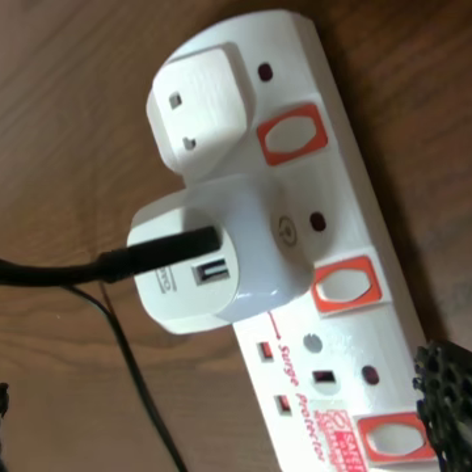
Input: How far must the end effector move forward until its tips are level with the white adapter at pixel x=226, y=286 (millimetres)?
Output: 40 millimetres
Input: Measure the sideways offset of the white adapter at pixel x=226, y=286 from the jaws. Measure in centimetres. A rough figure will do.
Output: Right 1 centimetre
